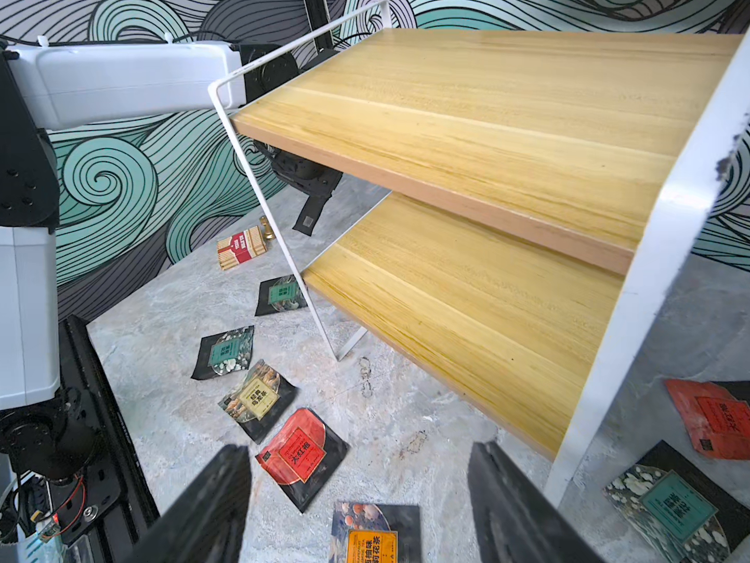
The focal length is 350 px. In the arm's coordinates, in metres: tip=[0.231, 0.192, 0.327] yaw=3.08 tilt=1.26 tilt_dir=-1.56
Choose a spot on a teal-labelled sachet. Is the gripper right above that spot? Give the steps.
Teal-labelled sachet: pixel (680, 506)
Where the gripper would land: below the picture
Offset right in the picture: about 0.234 m
Offset up in the picture: about 0.051 m
Picture right, in the arm's axes = (cos(yaw), sin(yaw)) = (cos(3.08), sin(3.08)) = (-0.998, 0.062)
Picture up, in the arm's axes = (-sin(yaw), cos(yaw)) = (-0.062, -0.998)
Move = offset right * picture right + offset up * picture up = 0.234 * (-0.998, 0.062) + 0.051 * (-0.062, -0.998) = (-0.237, -0.036) m
New position = tip + move = (0.231, 0.192) + (-0.237, -0.036) = (-0.006, 0.156) m
Length of the move = sqrt((-0.237)^2 + (-0.036)^2) = 0.240 m
Lined up (within 0.02 m)? 0.240 >= 0.02, so no
